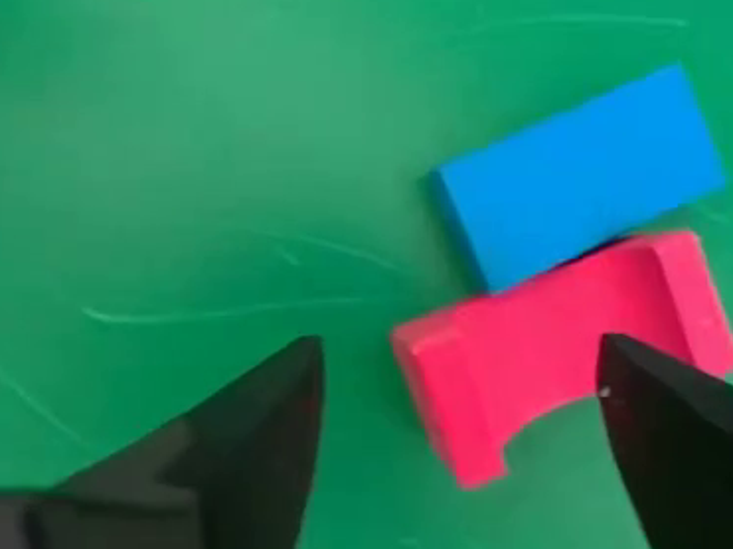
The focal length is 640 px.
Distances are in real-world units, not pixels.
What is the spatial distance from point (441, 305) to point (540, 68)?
0.060 m

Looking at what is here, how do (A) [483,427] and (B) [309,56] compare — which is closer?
(A) [483,427]

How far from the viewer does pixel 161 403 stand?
0.456 ft

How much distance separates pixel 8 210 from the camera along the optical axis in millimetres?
135

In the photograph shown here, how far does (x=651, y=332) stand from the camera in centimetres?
12.9

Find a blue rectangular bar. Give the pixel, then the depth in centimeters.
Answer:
(575, 172), 13.1 centimeters

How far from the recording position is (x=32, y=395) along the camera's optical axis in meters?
0.136

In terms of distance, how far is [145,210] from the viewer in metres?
0.138

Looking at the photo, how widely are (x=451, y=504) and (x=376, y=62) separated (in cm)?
10.1

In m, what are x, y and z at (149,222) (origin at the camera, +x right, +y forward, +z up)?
(-0.046, 0.138, 0.011)

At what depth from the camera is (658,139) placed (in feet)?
0.435

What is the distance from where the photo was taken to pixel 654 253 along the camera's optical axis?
0.124 m

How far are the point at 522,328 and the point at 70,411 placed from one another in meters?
0.096

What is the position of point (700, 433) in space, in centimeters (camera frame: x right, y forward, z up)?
(3.9, 7.4, -1.9)

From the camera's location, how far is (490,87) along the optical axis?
14.5 cm

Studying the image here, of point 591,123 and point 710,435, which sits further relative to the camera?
point 591,123

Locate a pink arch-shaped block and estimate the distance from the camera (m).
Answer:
[562,350], 0.131 m

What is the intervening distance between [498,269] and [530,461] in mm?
48

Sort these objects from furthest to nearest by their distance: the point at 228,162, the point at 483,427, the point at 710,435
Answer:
1. the point at 228,162
2. the point at 483,427
3. the point at 710,435
